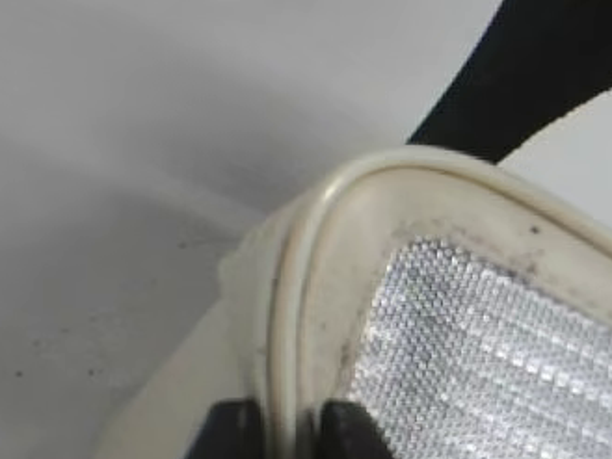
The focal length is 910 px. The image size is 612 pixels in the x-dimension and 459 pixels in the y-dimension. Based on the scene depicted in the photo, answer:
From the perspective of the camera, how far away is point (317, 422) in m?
0.111

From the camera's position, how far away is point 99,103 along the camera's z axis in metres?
0.295

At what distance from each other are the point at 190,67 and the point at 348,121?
5.8 centimetres

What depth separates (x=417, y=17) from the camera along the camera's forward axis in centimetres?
35.2

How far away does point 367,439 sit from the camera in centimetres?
10.5

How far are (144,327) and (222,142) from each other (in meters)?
0.070

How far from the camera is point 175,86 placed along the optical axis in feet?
1.005

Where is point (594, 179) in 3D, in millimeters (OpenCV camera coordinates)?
(108, -19, 348)

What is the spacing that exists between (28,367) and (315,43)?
15.4 cm

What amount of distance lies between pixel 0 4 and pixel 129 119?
5.8 centimetres

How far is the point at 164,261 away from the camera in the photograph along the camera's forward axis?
28.0 cm

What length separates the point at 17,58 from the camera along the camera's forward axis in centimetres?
29.2

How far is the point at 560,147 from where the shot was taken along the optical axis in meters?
0.350

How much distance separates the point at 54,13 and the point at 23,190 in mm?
67

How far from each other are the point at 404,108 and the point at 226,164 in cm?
7.3

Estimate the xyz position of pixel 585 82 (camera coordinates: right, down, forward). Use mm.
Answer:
(60, -32, 200)

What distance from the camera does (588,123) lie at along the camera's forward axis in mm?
360

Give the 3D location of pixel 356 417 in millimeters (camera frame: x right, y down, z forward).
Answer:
(6, 23, 112)

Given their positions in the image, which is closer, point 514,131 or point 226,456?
point 226,456
